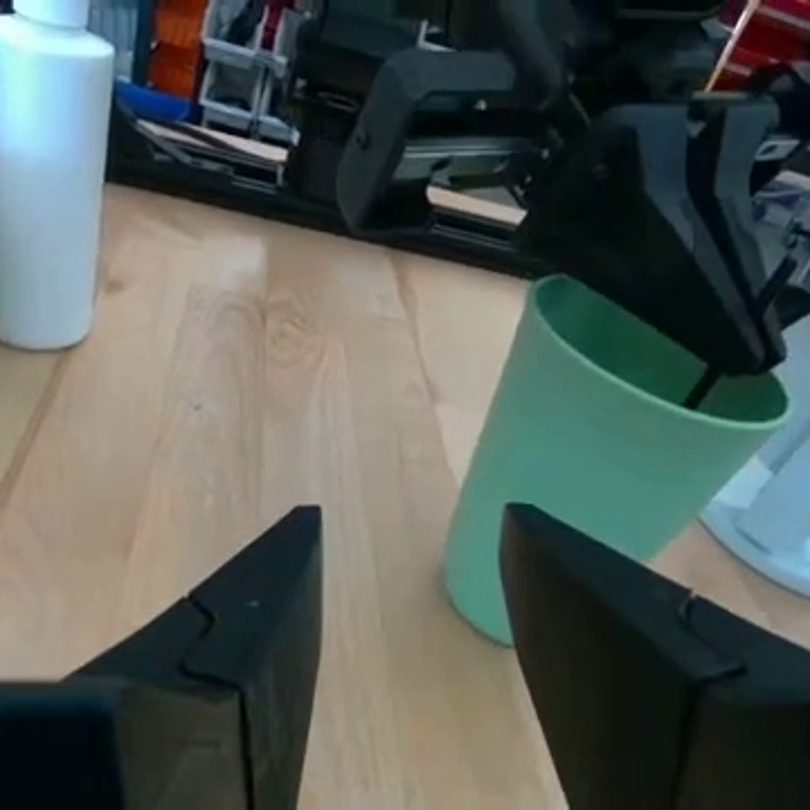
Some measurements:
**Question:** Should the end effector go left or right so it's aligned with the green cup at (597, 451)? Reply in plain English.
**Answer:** Relative to my fingers, the green cup at (597, 451) is on my right.

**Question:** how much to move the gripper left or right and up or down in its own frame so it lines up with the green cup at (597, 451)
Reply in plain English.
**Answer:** The alignment correction needed for the green cup at (597, 451) in the gripper's own frame is 0.063 m to the right and 0.028 m down.

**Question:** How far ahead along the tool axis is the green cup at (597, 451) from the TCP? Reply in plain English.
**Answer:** The forward offset of the green cup at (597, 451) from the gripper's fingertips along the tool axis is 0.095 m.

